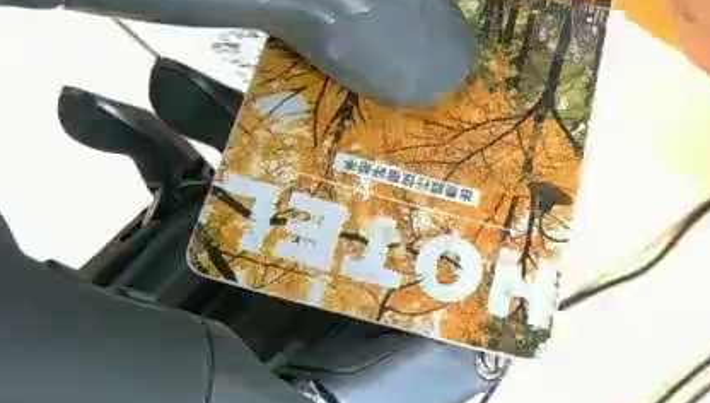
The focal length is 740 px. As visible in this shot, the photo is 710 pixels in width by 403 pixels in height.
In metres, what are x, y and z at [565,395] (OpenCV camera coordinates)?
(0.126, 0.115, 0.429)

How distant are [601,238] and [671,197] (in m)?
0.042

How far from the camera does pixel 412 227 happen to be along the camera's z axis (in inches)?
4.36

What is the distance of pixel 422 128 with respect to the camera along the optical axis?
114mm

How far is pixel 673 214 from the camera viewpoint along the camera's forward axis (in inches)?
14.56

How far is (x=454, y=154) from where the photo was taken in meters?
0.113

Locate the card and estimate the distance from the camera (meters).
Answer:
(451,154), 0.113 meters

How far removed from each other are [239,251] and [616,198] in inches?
11.06

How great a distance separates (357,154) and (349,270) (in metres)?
0.018

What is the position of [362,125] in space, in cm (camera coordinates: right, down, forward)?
(0.2, -1.2, 11.4)

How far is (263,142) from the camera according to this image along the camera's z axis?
0.372 feet

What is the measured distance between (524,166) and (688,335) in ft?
1.248

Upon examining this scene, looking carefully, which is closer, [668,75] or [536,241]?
[536,241]

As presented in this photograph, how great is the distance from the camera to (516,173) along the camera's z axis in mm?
113

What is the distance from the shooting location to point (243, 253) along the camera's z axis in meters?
0.110

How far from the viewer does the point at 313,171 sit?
0.112 meters
